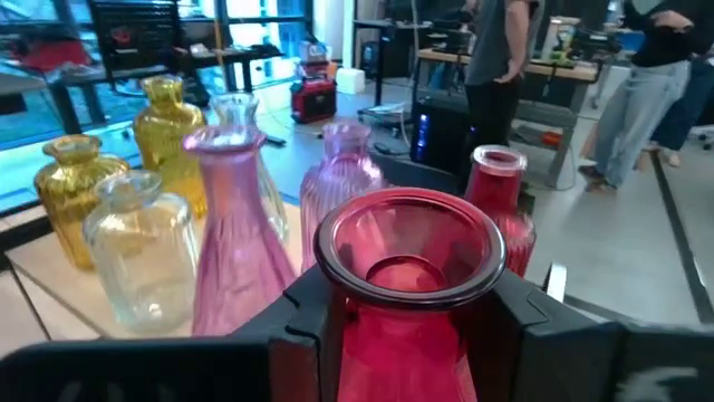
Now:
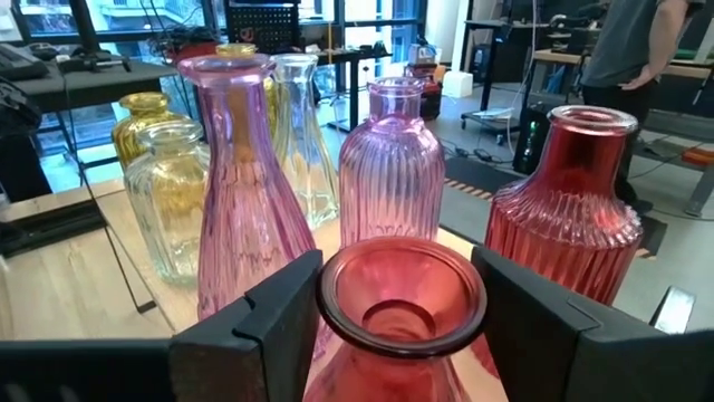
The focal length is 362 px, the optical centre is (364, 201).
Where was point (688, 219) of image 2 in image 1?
[549, 190]
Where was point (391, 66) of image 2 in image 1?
[280, 62]
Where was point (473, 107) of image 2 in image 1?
[367, 103]
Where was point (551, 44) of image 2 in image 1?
[431, 43]
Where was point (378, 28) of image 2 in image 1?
[264, 24]
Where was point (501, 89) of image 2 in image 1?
[391, 84]
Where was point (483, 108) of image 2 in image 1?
[377, 104]
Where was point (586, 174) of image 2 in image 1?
[499, 201]
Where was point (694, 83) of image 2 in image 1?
[542, 78]
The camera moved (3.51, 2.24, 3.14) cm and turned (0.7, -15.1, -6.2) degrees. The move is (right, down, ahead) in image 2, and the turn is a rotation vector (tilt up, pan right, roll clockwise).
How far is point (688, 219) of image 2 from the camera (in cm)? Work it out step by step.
Match in image 1: (549, 190)
Lens distortion: small
Without the rotation = (549, 190) rotated by (-0.7, 15.1, 6.2) degrees = (692, 223)
Disparity in x = 692 - 688 = 4 px, too small to triangulate
Depth ~ 215.6 cm
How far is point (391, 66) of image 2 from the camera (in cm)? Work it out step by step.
Match in image 1: (280, 62)
Lens distortion: small
Without the rotation = (280, 62) rotated by (-0.7, 15.1, 6.2) degrees = (392, 67)
Disparity in x = 392 - 391 = 1 px, too small to triangulate
Depth ~ 463.2 cm
